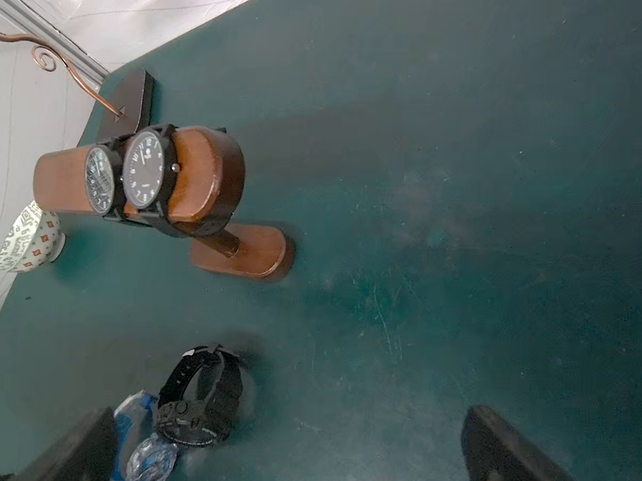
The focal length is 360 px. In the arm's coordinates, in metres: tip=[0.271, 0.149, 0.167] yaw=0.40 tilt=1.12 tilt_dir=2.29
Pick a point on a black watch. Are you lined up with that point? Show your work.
Black watch: at (150, 165)
Going straight down, the gripper lands at: (435, 451)
Gap right in the picture: about -0.083 m
Gap up in the picture: about 0.120 m
Picture right, in the arm's axes = (cos(yaw), sin(yaw)) = (cos(0.40), sin(0.40)) = (0.921, 0.389)
Picture up, in the arm's axes = (-sin(yaw), cos(yaw)) = (-0.389, 0.921)
Move = gap right * picture right + gap up * picture up = -0.083 * (0.921, 0.389) + 0.120 * (-0.389, 0.921) = (-0.123, 0.078) m
Target = tip + move = (0.271, 0.149) + (-0.123, 0.078) = (0.148, 0.227) m
Length of the move = sqrt((-0.123)^2 + 0.078^2) = 0.146 m
Lined up (within 0.02 m)? 0.146 >= 0.02, so no
